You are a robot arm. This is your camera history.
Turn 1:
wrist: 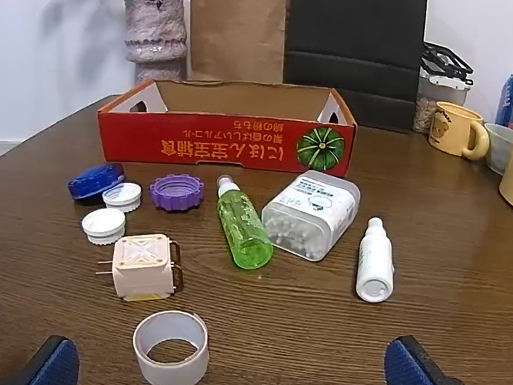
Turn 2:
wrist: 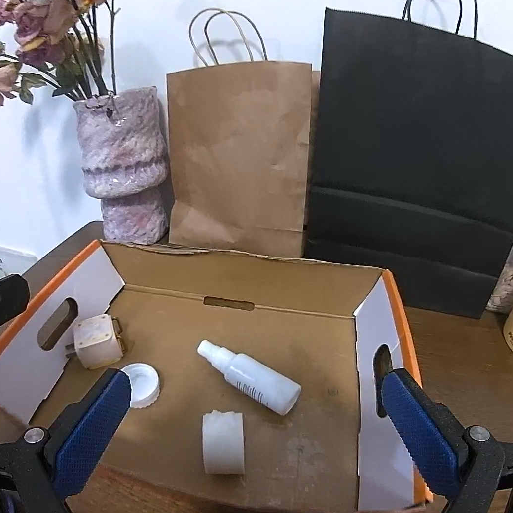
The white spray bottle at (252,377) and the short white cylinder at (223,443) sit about 69 mm from each other.
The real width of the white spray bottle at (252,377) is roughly 28 mm.
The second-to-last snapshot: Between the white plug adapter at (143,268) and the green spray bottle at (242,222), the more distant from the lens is the green spray bottle.
